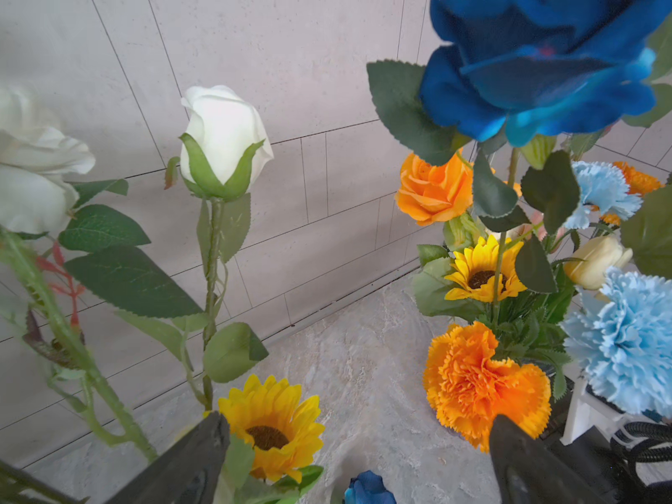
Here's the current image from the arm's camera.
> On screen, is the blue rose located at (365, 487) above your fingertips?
no
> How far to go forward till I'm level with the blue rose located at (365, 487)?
12.9 cm
